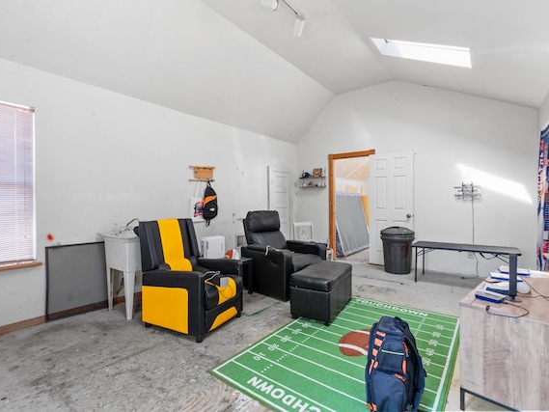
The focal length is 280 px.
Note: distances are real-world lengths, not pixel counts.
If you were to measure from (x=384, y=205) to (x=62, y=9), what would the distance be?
5215 millimetres

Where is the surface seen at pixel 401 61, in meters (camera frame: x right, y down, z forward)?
(1.77, -2.02, 3.99)

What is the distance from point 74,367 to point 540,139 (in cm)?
564

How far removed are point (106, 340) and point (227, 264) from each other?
4.14 feet

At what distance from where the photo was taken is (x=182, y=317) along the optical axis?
2.51m

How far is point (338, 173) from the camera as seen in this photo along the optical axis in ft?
24.5

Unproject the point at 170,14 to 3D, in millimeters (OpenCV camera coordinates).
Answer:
(-1101, -2015, 2980)

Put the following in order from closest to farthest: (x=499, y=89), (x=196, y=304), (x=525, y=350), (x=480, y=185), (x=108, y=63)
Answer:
(x=525, y=350) < (x=196, y=304) < (x=108, y=63) < (x=499, y=89) < (x=480, y=185)

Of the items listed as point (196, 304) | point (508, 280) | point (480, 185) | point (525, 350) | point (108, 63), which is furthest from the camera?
point (480, 185)

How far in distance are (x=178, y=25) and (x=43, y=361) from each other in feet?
11.2

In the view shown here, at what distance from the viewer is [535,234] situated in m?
4.19

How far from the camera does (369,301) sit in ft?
11.2

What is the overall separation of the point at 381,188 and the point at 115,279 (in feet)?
15.1

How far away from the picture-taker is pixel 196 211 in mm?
4376

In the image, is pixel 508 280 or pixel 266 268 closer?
pixel 508 280

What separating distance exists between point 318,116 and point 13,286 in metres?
5.64

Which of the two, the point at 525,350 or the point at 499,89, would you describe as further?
the point at 499,89

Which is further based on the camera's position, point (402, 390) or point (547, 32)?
point (547, 32)

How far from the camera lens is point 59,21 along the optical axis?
8.52ft

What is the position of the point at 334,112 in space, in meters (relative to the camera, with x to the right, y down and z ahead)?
(1.25, -1.97, 5.99)

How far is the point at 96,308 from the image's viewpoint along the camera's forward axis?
3260mm

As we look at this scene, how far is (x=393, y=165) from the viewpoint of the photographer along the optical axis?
528 centimetres

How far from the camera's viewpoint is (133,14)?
9.25 feet
